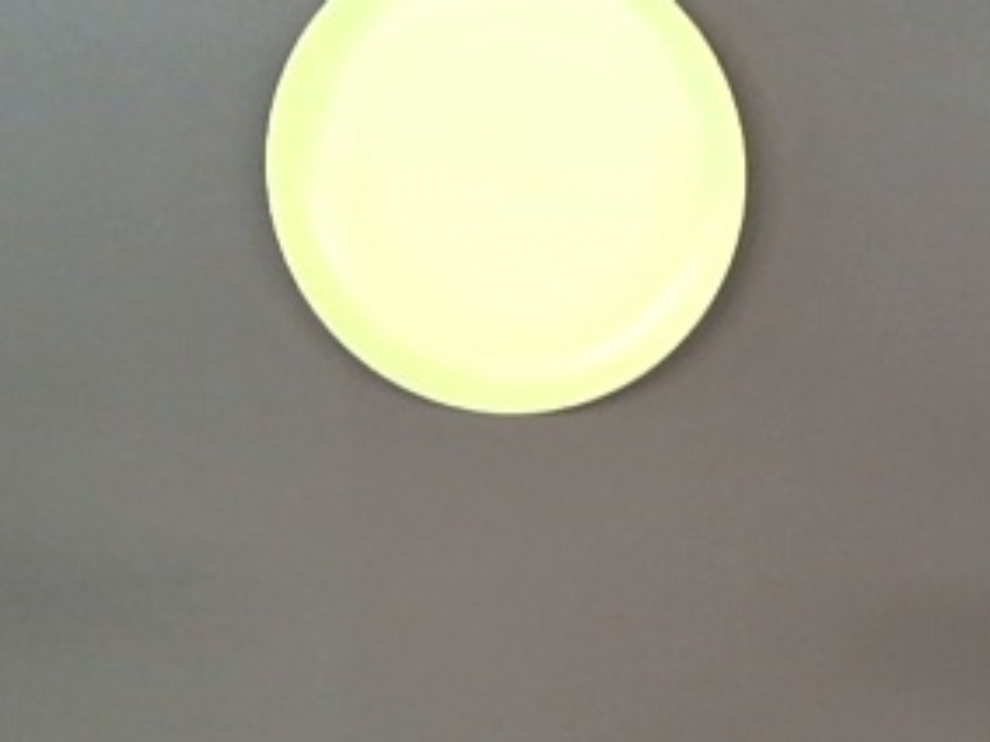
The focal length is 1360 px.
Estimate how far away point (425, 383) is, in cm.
55.0
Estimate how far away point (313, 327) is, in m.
0.554
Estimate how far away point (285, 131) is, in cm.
52.1
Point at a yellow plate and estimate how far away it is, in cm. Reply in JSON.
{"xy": [508, 148], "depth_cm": 53.3}
